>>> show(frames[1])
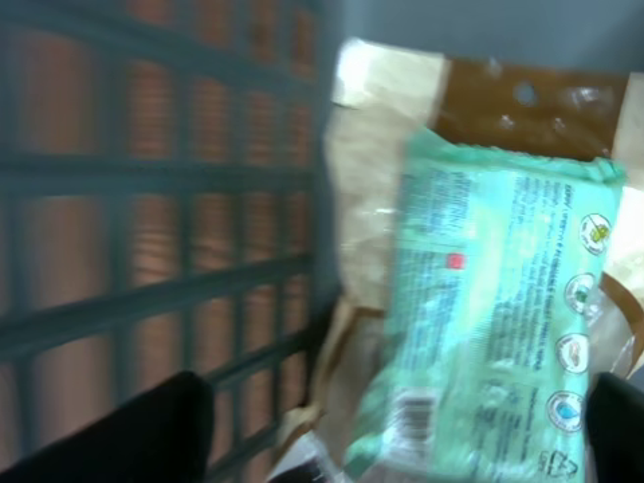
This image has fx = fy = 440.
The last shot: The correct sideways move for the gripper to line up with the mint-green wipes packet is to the right.
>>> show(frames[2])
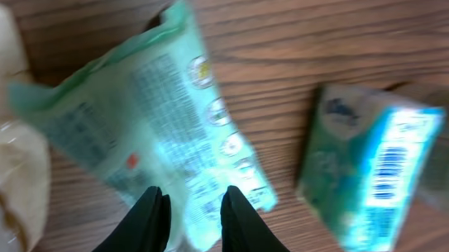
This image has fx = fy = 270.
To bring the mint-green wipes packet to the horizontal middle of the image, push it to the right.
